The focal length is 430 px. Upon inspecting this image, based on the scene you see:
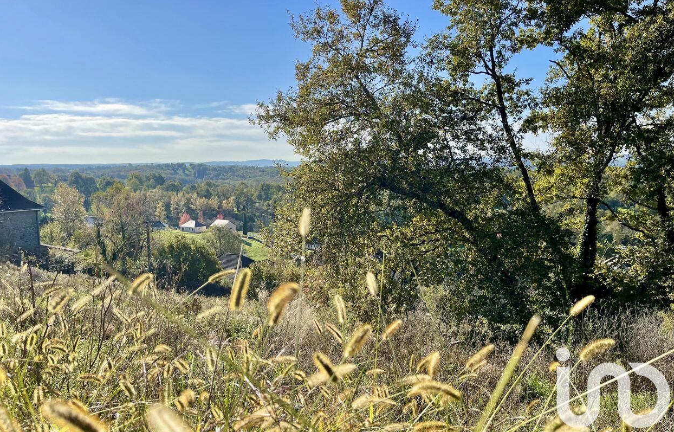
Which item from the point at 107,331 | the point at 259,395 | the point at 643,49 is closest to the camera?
the point at 259,395

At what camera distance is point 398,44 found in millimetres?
10192

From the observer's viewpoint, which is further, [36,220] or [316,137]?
[36,220]

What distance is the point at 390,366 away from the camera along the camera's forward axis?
2.69m

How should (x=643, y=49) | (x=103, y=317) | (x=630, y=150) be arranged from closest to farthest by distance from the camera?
(x=103, y=317), (x=643, y=49), (x=630, y=150)

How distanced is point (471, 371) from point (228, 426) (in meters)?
0.94

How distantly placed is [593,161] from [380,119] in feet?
16.9

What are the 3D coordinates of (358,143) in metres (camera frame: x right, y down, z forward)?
(0.51, -1.67, 9.87)

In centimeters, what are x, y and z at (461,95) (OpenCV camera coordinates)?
(318, -308, 1083)

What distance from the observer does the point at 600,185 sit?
10.5m

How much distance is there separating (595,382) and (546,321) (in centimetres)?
668

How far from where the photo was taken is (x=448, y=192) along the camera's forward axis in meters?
9.73

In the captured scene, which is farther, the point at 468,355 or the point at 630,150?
the point at 630,150

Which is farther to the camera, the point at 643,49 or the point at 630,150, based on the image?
the point at 630,150

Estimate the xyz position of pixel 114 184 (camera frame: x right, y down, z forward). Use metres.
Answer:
(-32.37, -4.58, 61.94)

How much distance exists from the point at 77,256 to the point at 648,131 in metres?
16.1

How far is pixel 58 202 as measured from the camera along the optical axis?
152 ft

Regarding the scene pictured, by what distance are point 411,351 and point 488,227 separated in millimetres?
7137

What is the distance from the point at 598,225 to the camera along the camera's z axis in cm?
1229

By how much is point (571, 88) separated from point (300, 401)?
1073cm

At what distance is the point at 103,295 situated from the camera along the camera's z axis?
1902 millimetres

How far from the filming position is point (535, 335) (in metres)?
8.60

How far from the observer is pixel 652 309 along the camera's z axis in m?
9.26
